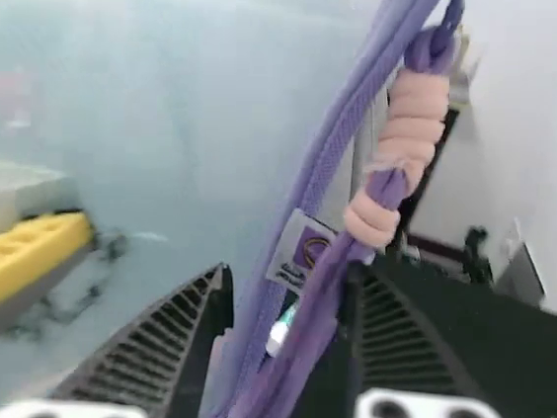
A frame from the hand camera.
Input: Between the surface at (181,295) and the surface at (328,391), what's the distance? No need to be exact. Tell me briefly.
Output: About 11 in.
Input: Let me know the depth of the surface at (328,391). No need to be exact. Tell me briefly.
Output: That's 14 in.
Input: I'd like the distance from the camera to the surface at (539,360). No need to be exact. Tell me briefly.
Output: Roughly 17 in.
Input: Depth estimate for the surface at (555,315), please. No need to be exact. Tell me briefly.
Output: Somewhere near 20 in.
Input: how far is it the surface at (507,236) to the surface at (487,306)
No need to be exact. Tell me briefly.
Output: Estimated: 49 in.
